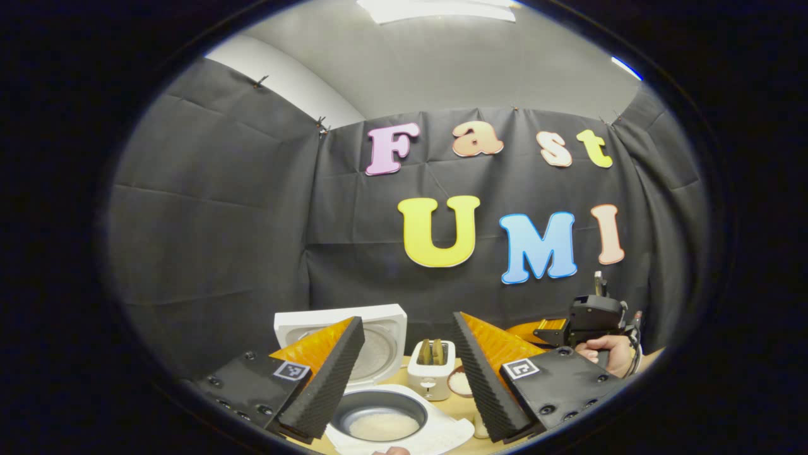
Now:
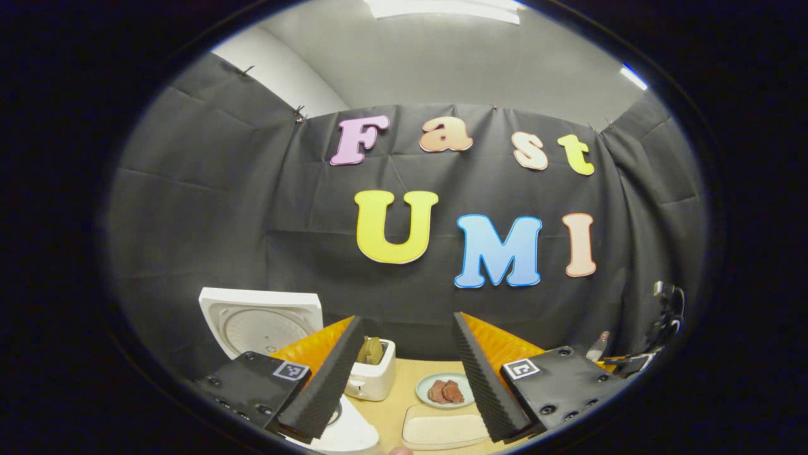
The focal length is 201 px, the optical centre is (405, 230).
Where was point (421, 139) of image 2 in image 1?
[454, 145]
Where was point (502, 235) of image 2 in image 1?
[541, 231]
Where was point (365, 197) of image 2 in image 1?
[408, 205]
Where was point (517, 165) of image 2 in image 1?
[546, 164]
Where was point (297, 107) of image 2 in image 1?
[318, 118]
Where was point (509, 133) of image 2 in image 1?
[533, 133]
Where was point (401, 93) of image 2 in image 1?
[414, 98]
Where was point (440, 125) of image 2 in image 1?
[470, 130]
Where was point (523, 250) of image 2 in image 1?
[560, 244]
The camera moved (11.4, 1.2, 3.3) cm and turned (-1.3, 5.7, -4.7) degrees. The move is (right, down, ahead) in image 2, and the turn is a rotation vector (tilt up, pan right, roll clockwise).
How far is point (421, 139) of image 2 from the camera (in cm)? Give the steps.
In image 1: (454, 145)
Lens distortion: too large to triangulate
Estimated depth ≈ 90.7 cm
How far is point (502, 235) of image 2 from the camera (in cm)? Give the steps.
In image 1: (541, 231)
Lens distortion: too large to triangulate
Estimated depth ≈ 74.1 cm
